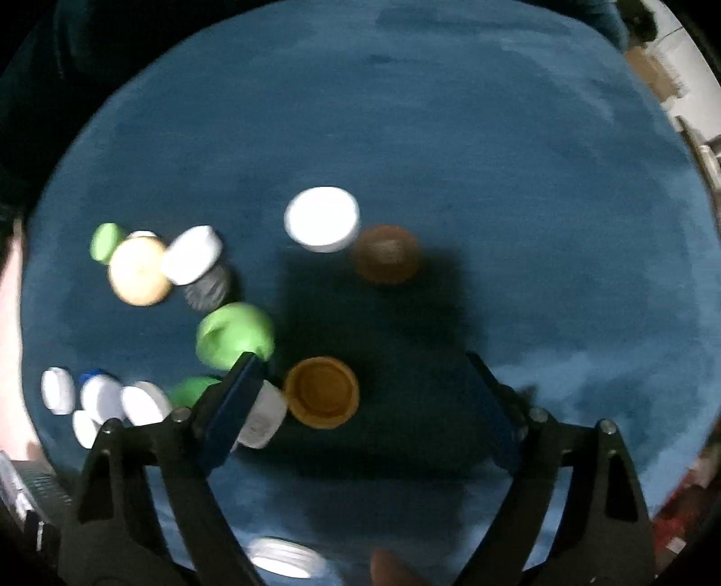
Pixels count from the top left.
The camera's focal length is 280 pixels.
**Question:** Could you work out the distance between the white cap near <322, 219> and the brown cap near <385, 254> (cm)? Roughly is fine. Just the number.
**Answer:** 4

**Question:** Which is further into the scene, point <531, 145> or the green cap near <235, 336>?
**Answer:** point <531, 145>

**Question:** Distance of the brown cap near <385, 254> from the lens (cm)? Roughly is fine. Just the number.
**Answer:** 13

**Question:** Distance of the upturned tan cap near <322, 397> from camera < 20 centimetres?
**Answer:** yes

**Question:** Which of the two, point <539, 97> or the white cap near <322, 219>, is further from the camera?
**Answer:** point <539, 97>

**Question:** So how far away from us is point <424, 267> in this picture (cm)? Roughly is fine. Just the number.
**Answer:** 14

